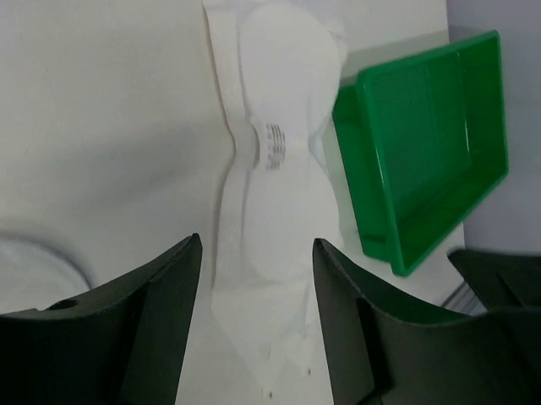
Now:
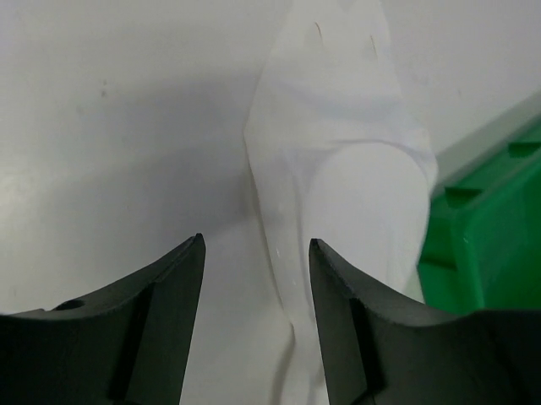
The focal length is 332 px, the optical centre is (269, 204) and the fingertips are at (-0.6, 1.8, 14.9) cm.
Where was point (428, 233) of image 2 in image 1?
[340, 92]
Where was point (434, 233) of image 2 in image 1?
[346, 99]
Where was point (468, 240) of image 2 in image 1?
[366, 84]
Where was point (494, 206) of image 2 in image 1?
[386, 69]
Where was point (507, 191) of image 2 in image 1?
[396, 62]
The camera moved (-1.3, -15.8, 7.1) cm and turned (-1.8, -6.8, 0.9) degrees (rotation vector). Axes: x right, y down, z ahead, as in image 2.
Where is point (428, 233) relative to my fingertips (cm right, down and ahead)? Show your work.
In image 1: (340, 92)
Lens distortion: small
Without the rotation = (340, 92) rotated by (1.8, 6.8, -0.9) degrees = (382, 75)
Shift in y = 75 − 233 = -158 px
Pixels from centre = 75 − 204 = -129 px
Depth = (focal length × move down − pixels from centre × move ahead) / shift = (332 × (-15.8) − (-129) × 7.1) / (-158) = (-5245.6 − (-915.9)) / (-158) = -4329.7 / (-158) = 27.4 cm
Right of the camera = (x − centre x) × depth / focal length = (428 − 269) × 27.4 / 332 = 13.1 cm
Down from the camera = (y − centre y) × depth / focal length = (233 − 204) × 27.4 / 332 = 2.4 cm
Offset = (right, down, depth) − fingertips = (13.1, 2.4, 27.4) − (-0.6, 1.8, 14.9) = (13.7, 0.6, 12.5) cm
Is that point where the fingertips would close? no
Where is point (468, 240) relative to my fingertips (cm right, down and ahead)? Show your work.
In image 1: (366, 84)
Lens distortion: small
Without the rotation = (366, 84) rotated by (1.8, 6.8, -0.9) degrees = (410, 65)
Shift in y = 65 − 240 = -175 px
Pixels from centre = 65 − 204 = -139 px
Depth = (focal length × move down − pixels from centre × move ahead) / shift = (332 × (-15.8) − (-139) × 7.1) / (-175) = (-5245.6 − (-986.9)) / (-175) = -4258.7 / (-175) = 24.3 cm
Right of the camera ≈ 14.8 cm
Down from the camera ≈ 2.6 cm
Offset = (right, down, depth) − fingertips = (14.8, 2.6, 24.3) − (-0.6, 1.8, 14.9) = (15.4, 0.8, 9.4) cm
Is that point where the fingertips would close? no
